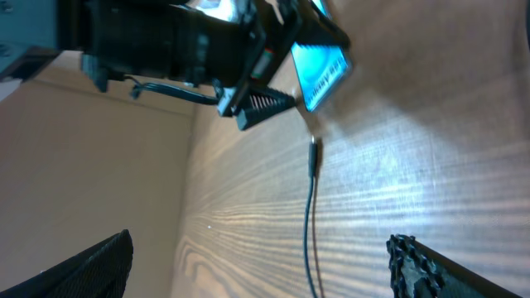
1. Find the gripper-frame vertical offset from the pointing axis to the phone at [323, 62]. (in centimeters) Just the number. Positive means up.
3.7
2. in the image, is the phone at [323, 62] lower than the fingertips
no
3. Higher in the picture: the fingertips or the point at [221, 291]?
the fingertips
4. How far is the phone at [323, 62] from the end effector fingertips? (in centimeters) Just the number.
22.8
